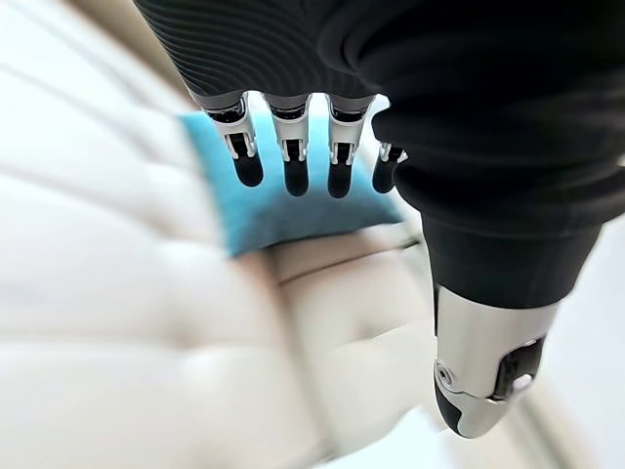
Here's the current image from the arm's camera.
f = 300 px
**Question:** Depth of the point at column 305, row 362 minus depth of the point at column 62, row 366? Give it in m.
**Answer:** 0.322 meters

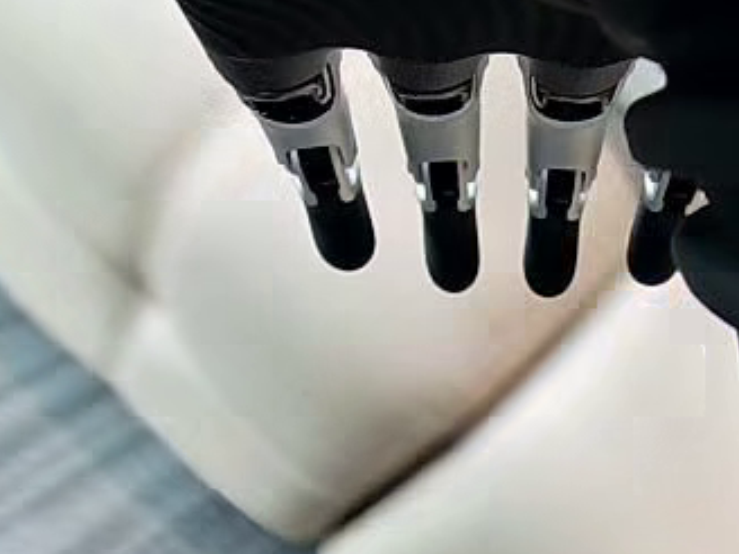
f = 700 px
**Question:** Depth of the point at column 438, row 133 minus depth of the point at column 481, row 46? Give it in m.
**Answer:** 0.069 meters

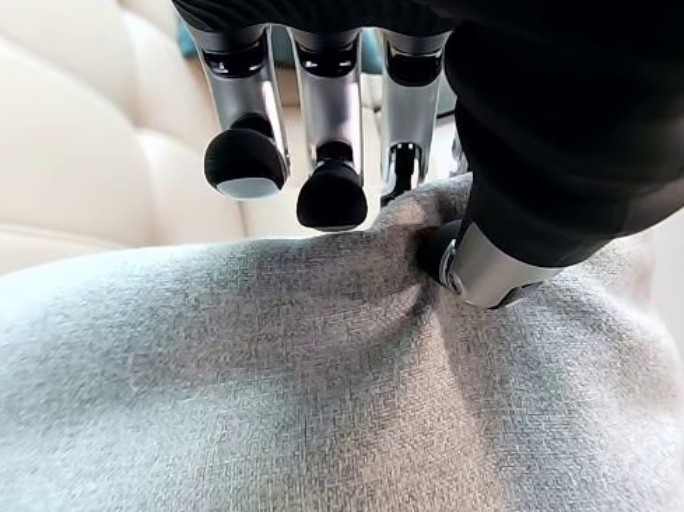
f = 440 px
**Question:** Depth of the point at column 420, row 242 minus depth of the point at column 484, row 507? Give it in m.
**Answer:** 0.021 meters

